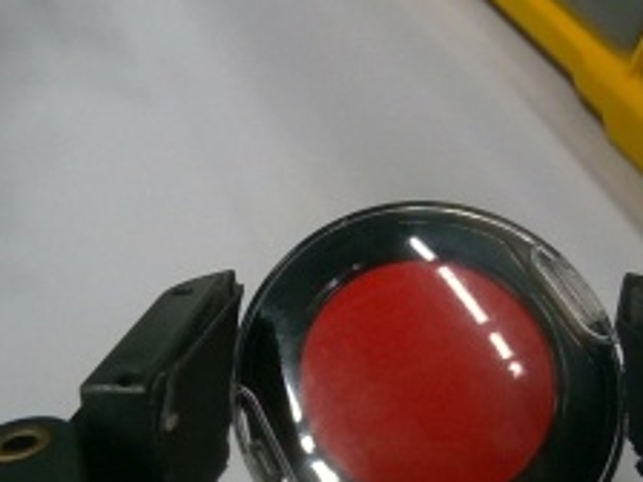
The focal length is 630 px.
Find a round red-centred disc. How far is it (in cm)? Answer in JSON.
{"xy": [426, 385], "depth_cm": 7.9}
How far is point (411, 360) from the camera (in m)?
0.081
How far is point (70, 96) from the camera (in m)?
0.288
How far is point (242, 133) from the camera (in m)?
0.279
